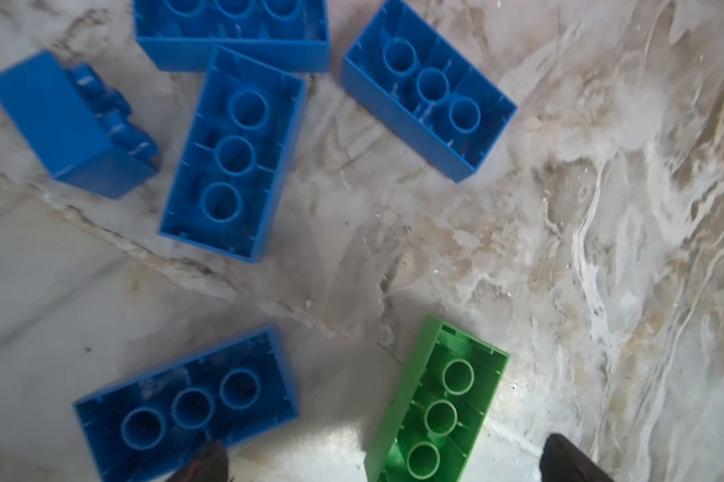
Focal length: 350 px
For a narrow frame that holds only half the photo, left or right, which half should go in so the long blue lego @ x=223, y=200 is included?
Left.
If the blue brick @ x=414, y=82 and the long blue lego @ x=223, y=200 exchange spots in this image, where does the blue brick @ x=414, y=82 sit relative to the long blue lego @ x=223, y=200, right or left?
Left.
